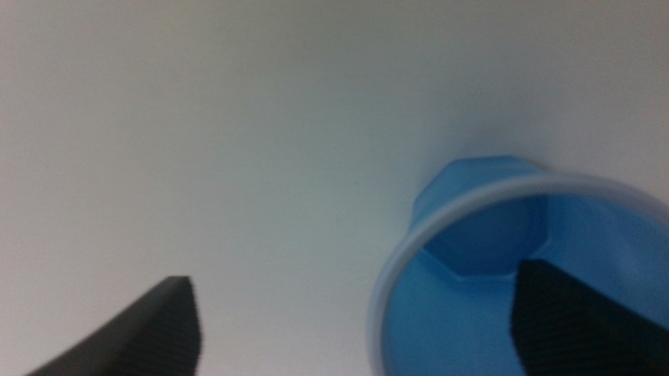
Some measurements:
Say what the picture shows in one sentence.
It shows a close, blurry view of a blue cup-like object with a pale rim on a light surface, with two dark gripper tips at the bottom.

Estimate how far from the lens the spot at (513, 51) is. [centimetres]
15.0

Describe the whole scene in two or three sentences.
A blue, cup-like object with a pale rim sits on a plain, light surface at the right of the view, partly cut off by the edge of the photo. Two blurry dark shapes, probably the gripper's fingertips, reach in from the bottom, one of them in front of the blue object. The light is dim and the image is soft.

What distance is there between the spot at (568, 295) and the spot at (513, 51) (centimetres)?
8.5

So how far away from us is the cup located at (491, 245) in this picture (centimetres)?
16.8

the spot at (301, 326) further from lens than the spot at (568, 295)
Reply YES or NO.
YES

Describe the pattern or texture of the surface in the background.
It looks plain and smooth, with no clear pattern.

